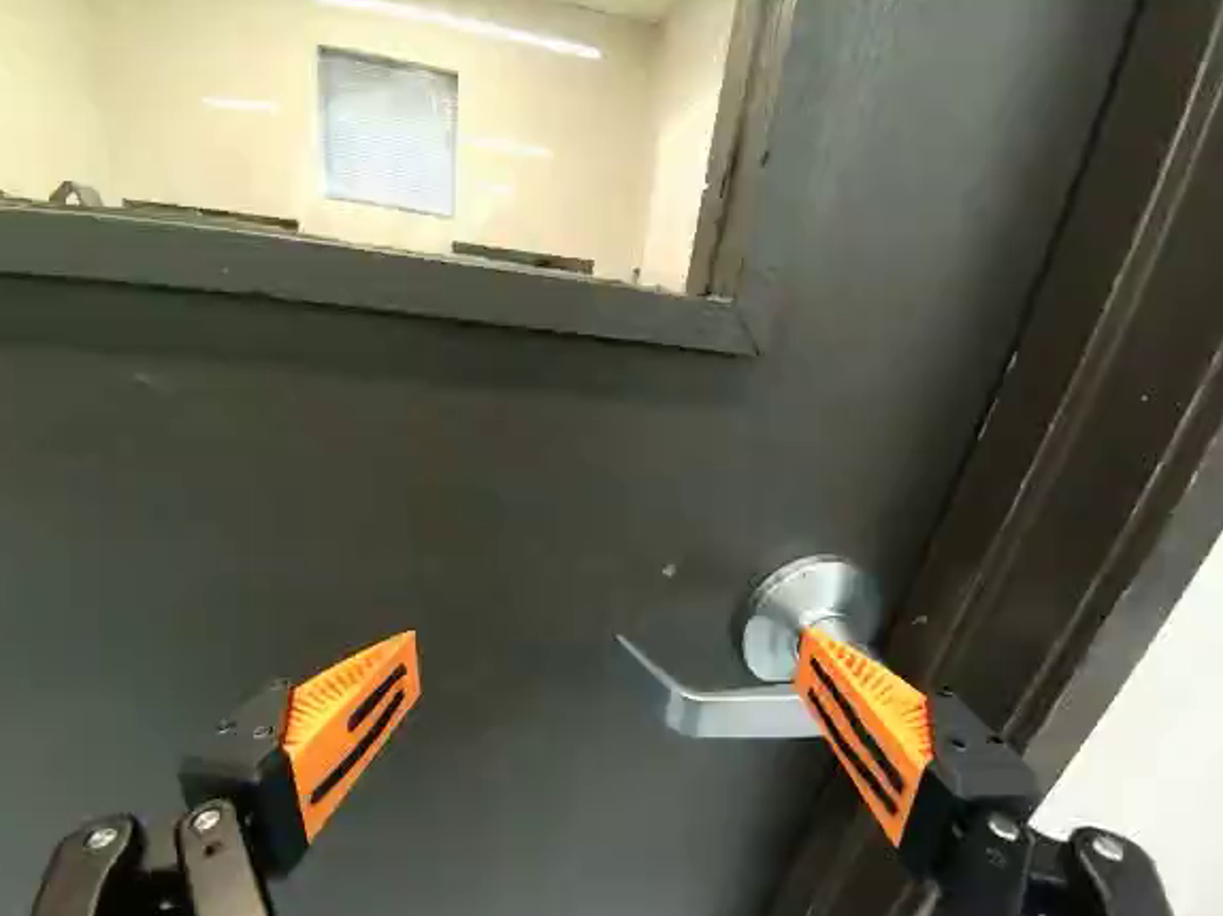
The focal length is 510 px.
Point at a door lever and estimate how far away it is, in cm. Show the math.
Position in the image: (821, 591)
Edges: (742, 605), (800, 738)
Size in pixels = sqrt((800 - 742)^2 + (738 - 605)^2) = 145 px
Actual size ≈ 7.8 cm
Distance = focal length * actual size / size in pixels = 510 * 7.8 / 145 = 27.4 cm
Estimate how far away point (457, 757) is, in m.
0.30
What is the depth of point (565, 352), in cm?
22.0
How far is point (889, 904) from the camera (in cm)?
31.8
